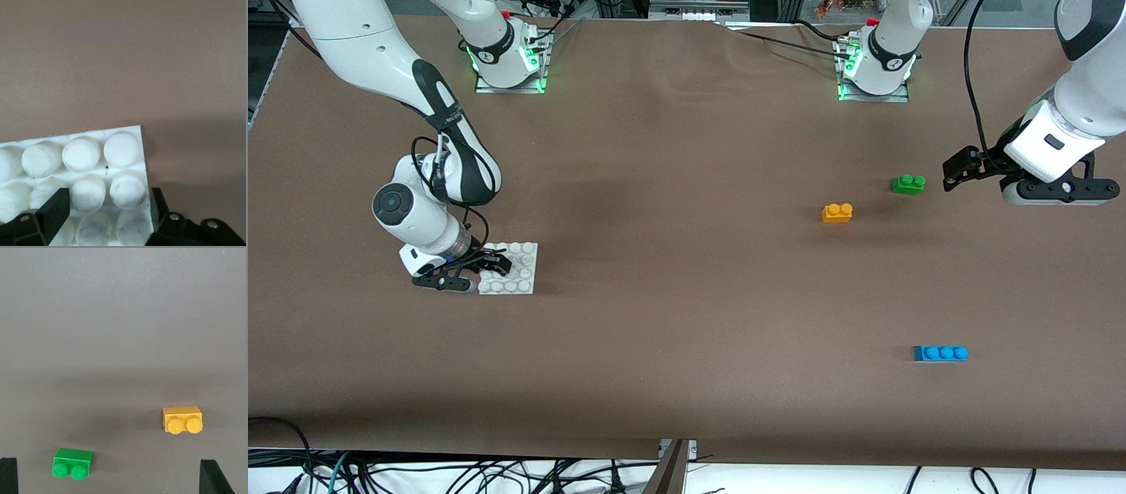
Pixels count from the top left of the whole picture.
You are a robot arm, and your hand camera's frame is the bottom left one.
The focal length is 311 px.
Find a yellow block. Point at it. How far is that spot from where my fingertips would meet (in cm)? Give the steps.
Where the fingertips would meet: at (110, 465), depth ≈ 16.4 cm
Yellow block: at (183, 421), depth ≈ 51.6 cm
Forward = object depth - fingertip depth = 51.6 - 16.4 = 35.2 cm
Right of the fingertips ≈ 10.0 cm
Down from the fingertips ≈ 5.8 cm
Distance = sqrt(forward^2 + right^2 + down^2) = sqrt(35.2^2 + 10.0^2 + 5.8^2) = 37.0 cm
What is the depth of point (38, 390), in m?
0.549
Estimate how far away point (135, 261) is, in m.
0.519
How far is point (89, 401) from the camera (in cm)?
55.1
